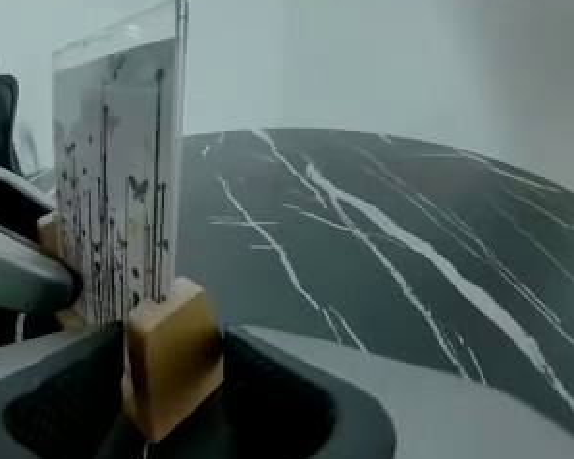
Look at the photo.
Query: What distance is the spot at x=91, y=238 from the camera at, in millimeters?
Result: 103 mm.
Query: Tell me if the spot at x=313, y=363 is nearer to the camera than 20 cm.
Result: Yes.
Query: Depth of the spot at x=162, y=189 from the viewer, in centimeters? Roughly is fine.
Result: 8 cm.
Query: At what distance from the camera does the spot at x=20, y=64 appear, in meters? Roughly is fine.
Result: 0.77 m.
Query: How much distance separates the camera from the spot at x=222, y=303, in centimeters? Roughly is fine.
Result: 16 cm.
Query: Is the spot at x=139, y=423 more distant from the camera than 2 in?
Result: Yes.
